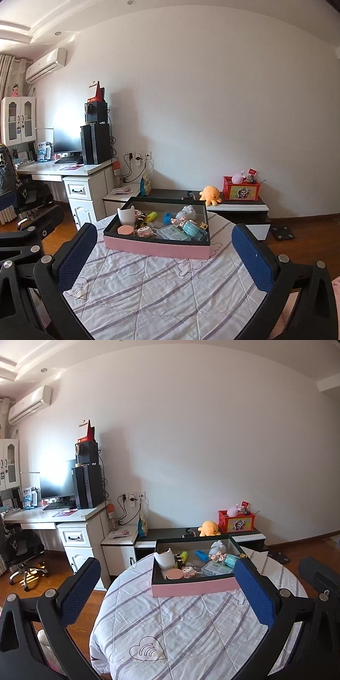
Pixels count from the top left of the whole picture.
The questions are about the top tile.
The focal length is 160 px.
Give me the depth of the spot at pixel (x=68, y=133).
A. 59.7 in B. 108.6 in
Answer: A
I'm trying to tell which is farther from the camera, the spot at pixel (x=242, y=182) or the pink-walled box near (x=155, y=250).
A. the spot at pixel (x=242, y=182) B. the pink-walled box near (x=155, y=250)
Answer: A
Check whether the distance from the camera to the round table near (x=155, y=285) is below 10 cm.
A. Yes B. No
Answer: B
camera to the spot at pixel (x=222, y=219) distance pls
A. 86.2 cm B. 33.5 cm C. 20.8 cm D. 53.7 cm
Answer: D
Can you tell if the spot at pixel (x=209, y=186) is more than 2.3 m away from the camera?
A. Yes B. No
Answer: B
